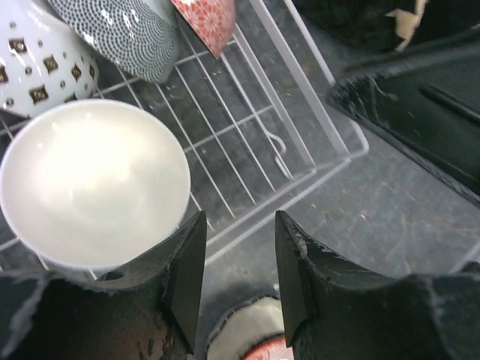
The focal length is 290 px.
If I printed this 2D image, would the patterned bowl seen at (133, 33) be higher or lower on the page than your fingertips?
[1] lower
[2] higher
2

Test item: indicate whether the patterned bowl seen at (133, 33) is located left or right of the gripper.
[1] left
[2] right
1

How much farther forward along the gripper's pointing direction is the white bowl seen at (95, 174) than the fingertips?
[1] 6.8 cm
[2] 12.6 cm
1

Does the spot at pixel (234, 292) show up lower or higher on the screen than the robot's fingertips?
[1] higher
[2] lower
2

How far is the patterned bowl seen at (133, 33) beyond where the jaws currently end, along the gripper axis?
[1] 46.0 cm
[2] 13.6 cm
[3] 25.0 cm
2

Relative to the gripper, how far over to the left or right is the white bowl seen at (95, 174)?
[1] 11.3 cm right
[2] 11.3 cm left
2

